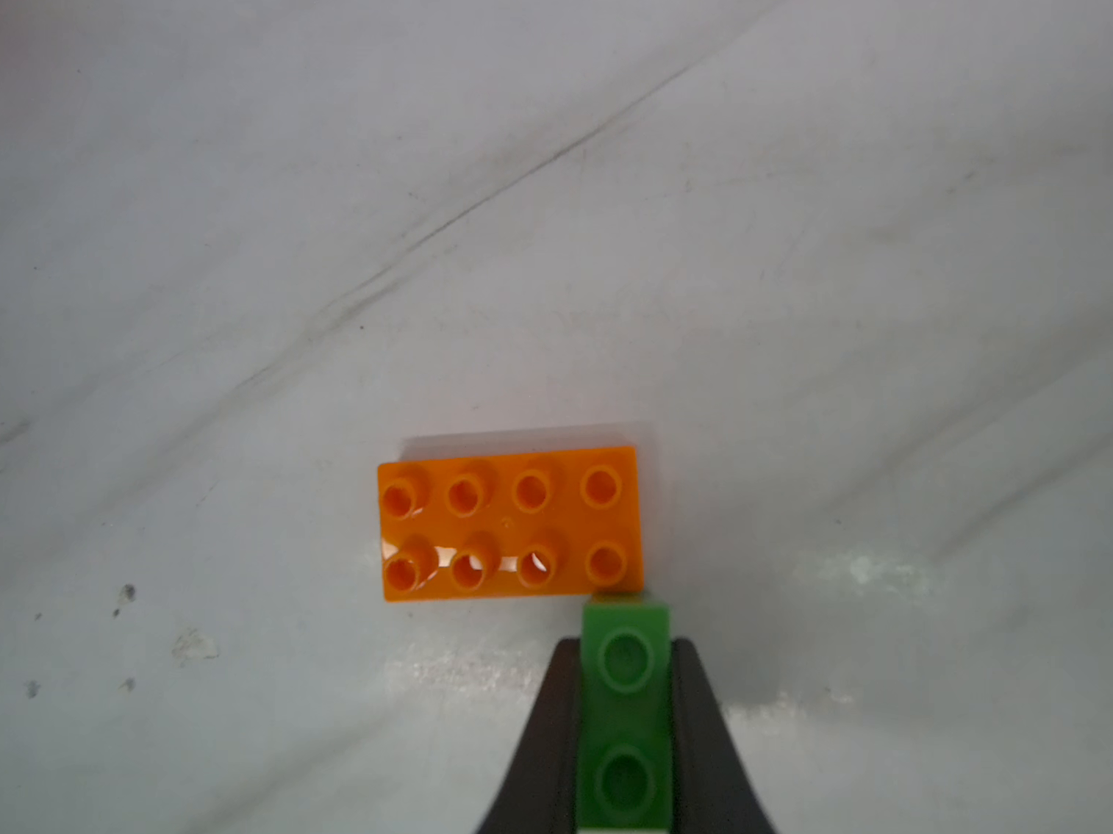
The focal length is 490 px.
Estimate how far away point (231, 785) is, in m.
0.13
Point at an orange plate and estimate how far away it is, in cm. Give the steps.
Position in the image: (500, 523)
Edge pixels: (381, 532), (639, 519)
Apparent size = sqrt((639 - 381)^2 + (532 - 519)^2) = 258 px
Actual size ≈ 6.0 cm
Depth = focal length * actual size / apparent size = 490 * 6.0 / 258 = 11.4 cm
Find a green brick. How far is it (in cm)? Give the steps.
Position in the image: (622, 753)
Edge pixels: (581, 712), (670, 712)
Apparent size = 670 - 581 = 89 px
Actual size ≈ 1.4 cm
Depth = focal length * actual size / apparent size = 490 * 1.4 / 89 = 7.7 cm
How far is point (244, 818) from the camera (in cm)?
13.1
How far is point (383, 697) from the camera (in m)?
0.13
